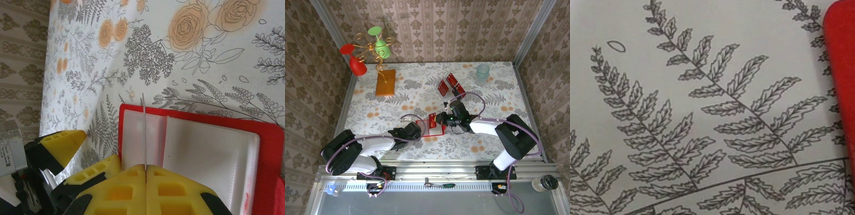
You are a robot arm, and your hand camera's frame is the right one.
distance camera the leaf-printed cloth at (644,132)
10.4 cm

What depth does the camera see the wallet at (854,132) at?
10.3 cm

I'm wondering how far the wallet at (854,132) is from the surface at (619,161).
5.7 cm

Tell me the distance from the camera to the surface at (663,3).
11.3 cm

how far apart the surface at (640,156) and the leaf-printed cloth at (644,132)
0.6 cm

